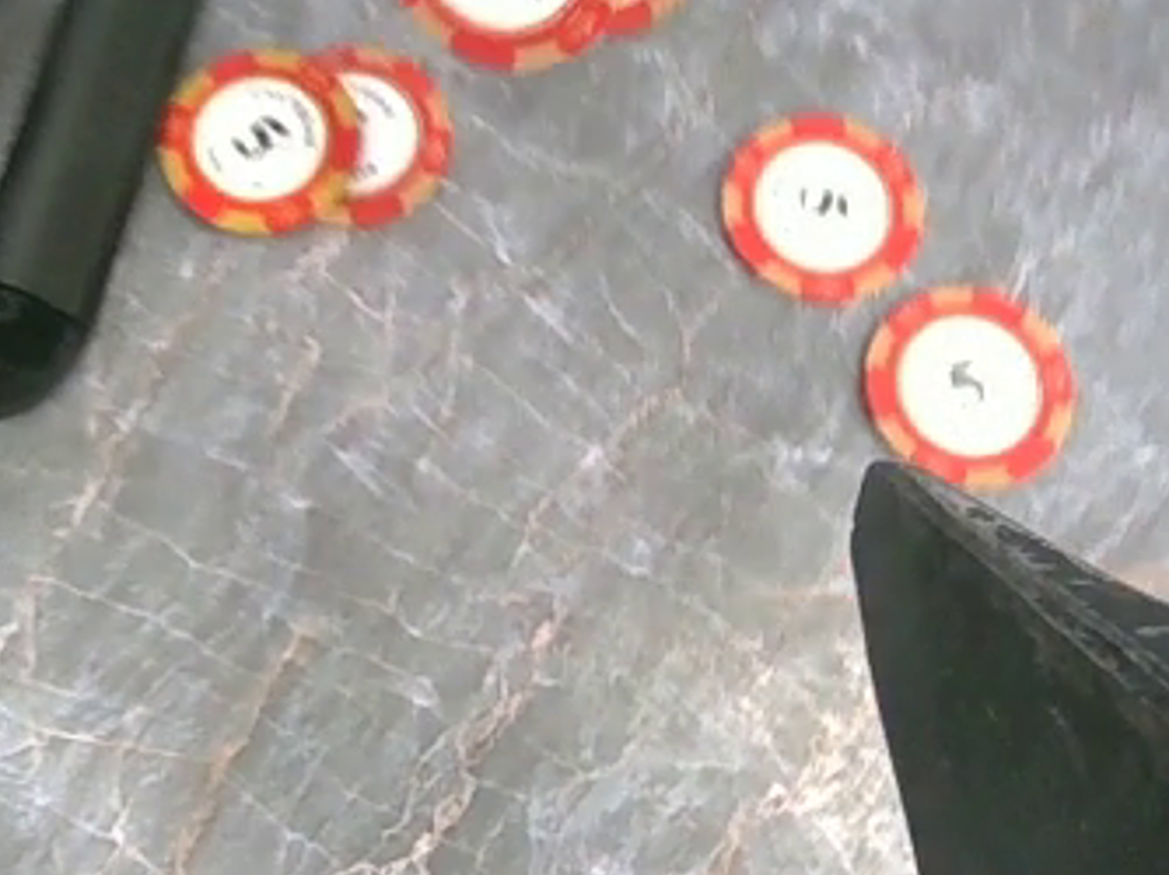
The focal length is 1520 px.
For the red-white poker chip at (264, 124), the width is 3.9 cm.
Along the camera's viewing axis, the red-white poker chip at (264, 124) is 30.4 cm out.
